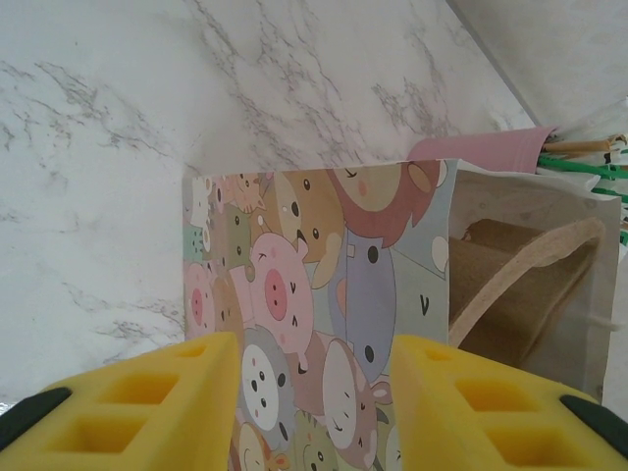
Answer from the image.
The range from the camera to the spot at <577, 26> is 48.4 cm.
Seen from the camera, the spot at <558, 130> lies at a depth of 35.5 cm.
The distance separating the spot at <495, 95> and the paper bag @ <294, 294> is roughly 53.4 cm.
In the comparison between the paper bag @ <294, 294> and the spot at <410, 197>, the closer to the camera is the spot at <410, 197>.
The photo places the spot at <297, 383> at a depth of 19.6 cm.
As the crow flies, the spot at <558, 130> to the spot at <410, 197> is 30.9 cm.
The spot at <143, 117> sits 29.5 cm from the camera.
